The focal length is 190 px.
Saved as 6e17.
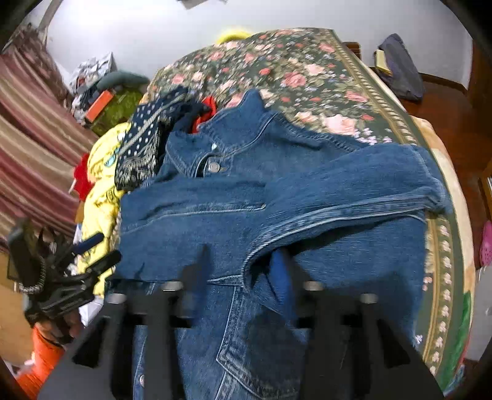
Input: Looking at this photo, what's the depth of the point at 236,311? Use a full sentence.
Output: Looking through the camera, the point at 236,311 is about 167 millimetres away.
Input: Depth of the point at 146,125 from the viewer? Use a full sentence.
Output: The distance from the camera to the point at 146,125 is 387 millimetres.
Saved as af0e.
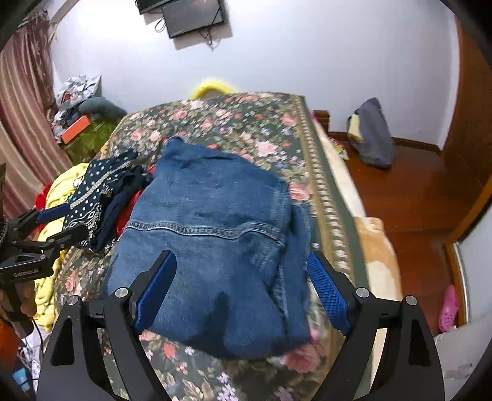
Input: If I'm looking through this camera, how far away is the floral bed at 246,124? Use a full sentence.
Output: The estimated depth of the floral bed at 246,124 from the camera is 483 millimetres.
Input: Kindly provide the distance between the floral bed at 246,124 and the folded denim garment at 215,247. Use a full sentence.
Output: A straight line from the floral bed at 246,124 to the folded denim garment at 215,247 would be 393 millimetres long.
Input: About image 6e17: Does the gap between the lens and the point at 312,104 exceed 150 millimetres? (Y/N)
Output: Y
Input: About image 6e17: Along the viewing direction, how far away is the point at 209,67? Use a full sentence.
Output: Judging by eye, the point at 209,67 is 515 millimetres from the camera.
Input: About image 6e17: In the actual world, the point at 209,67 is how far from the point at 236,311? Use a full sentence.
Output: Measured in 3D, the distance from the point at 209,67 to the point at 236,311 is 673 millimetres.
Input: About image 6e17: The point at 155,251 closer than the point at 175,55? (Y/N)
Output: Y
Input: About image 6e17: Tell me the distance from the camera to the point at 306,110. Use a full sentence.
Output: In camera coordinates, the point at 306,110 has a depth of 280 millimetres.
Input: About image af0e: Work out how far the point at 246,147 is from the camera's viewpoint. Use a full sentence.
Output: The estimated depth of the point at 246,147 from the camera is 456 millimetres.
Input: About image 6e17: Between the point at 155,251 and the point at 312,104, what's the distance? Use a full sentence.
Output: The point at 155,251 and the point at 312,104 are 361 millimetres apart.
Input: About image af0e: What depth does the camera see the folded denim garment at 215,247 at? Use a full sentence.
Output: The camera depth at the folded denim garment at 215,247 is 193 millimetres.
